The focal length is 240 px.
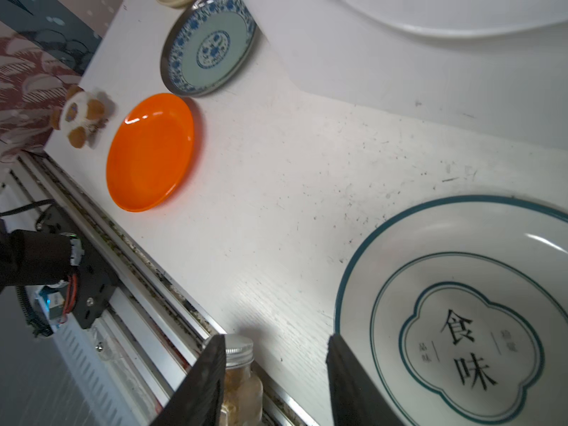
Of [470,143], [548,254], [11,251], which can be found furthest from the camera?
[11,251]

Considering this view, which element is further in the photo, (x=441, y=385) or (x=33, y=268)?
(x=33, y=268)

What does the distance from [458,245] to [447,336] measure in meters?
0.060

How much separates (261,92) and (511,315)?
0.284 m

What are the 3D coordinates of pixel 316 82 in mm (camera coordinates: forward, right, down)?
(211, 28, -108)

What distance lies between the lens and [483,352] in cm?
16.3

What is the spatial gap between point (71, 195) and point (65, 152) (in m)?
0.073

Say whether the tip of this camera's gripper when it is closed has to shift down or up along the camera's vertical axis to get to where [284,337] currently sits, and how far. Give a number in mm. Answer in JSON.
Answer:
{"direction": "down", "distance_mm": 53}

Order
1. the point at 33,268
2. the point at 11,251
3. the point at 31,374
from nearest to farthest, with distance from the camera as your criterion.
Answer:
the point at 11,251
the point at 33,268
the point at 31,374

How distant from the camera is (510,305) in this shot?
0.163 m

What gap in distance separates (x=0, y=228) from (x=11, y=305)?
21.3 centimetres

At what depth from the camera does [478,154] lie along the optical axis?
0.186 m

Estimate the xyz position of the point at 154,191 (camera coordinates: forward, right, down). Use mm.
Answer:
(299, -165, -26)

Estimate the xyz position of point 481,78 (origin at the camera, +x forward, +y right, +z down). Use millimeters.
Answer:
(127, 103, -66)

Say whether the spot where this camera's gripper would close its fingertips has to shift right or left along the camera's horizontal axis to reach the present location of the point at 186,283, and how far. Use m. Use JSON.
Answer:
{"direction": "left", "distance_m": 0.102}

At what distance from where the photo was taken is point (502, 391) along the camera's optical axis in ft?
0.511

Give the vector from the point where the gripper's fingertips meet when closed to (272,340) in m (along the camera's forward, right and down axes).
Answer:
(0.119, -0.006, 0.057)

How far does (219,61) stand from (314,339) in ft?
1.048

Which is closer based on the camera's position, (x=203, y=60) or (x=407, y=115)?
(x=407, y=115)

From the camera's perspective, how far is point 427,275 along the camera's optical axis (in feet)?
0.599

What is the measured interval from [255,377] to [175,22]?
461 millimetres

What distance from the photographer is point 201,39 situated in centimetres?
32.7

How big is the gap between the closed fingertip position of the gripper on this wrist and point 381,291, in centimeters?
12.5

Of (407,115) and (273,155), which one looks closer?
(407,115)

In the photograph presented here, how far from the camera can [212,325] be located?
24.1 cm

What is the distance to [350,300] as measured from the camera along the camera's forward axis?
0.197 meters

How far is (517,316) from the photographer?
0.161 meters
